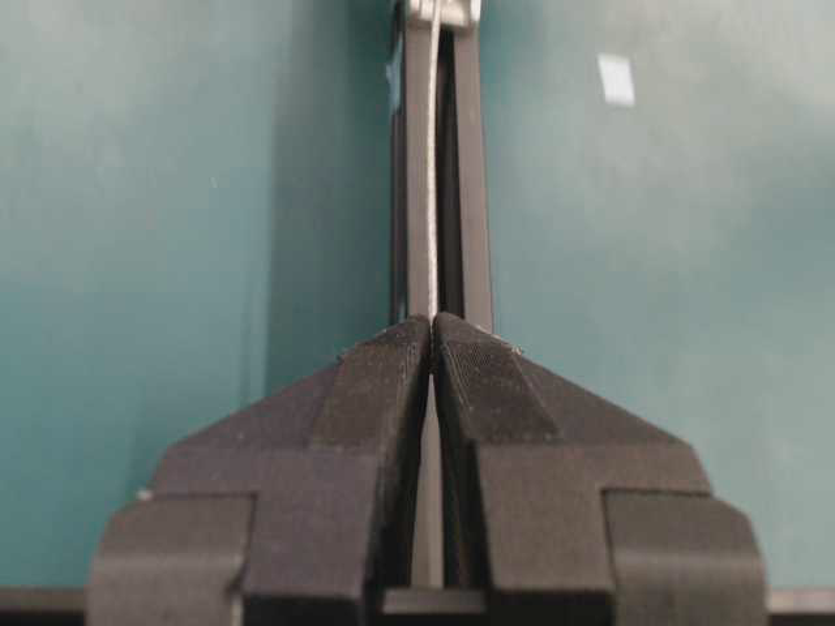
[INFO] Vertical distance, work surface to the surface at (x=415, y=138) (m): 0.04
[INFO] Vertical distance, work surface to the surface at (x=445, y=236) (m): 0.03
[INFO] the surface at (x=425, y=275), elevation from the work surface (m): 0.04
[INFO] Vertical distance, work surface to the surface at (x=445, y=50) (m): 0.03
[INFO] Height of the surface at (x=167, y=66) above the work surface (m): 0.00
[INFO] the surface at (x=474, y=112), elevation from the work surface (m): 0.04
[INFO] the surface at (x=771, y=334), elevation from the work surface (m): 0.00
